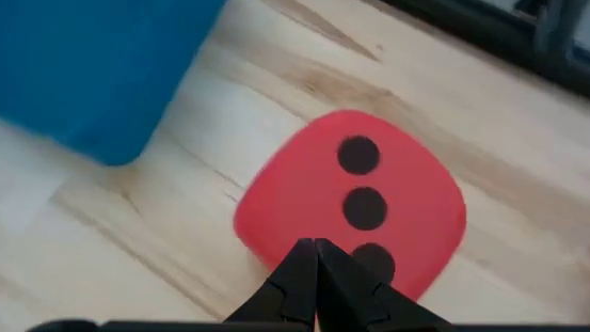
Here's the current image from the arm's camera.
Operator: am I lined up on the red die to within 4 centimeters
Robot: yes
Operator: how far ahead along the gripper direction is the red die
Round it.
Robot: about 3 centimeters
